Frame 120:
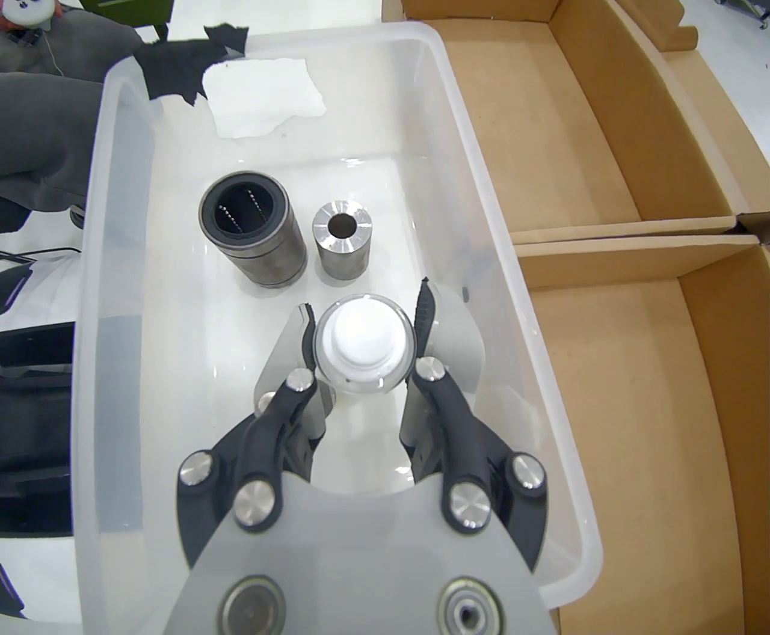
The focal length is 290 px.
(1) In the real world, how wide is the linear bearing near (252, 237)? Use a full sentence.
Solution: For the linear bearing near (252, 237), the width is 1.9 inches.
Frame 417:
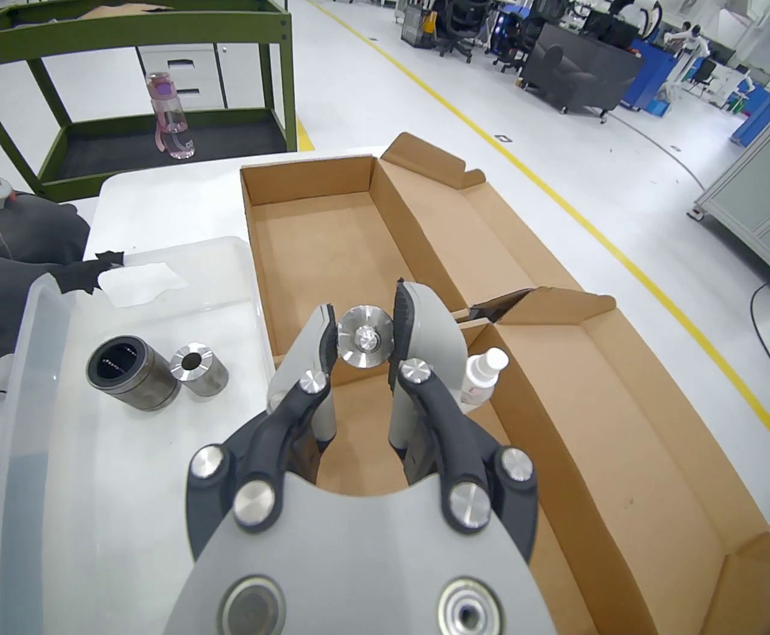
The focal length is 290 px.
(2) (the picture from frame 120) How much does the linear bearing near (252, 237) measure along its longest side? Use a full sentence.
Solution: The longest side of the linear bearing near (252, 237) is approximately 3.1 inches.
